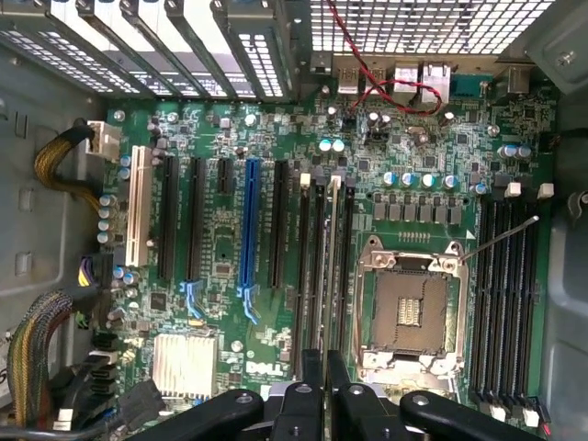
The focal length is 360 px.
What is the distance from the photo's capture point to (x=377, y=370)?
25.2cm

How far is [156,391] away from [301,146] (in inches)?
7.52

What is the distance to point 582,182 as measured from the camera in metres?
0.220

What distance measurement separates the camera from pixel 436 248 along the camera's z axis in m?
0.253

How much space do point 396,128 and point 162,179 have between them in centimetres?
17.5

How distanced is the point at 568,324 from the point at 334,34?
0.749ft

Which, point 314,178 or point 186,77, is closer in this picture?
point 186,77

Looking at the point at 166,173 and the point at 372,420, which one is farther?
the point at 166,173

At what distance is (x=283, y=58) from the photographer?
0.630ft

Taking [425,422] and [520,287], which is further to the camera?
[520,287]

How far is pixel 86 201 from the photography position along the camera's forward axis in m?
0.264

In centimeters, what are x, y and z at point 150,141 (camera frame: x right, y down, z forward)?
(-10.7, -6.3, 27.0)

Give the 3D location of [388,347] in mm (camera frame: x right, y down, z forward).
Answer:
(67, 87, 254)

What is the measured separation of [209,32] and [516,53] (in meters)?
0.177

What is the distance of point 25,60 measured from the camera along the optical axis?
0.206 m

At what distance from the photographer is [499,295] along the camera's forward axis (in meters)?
0.246

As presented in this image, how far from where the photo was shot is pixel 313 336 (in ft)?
0.846

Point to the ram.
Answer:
[330, 266]

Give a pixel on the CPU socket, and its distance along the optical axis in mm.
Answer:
(408, 308), 254 mm
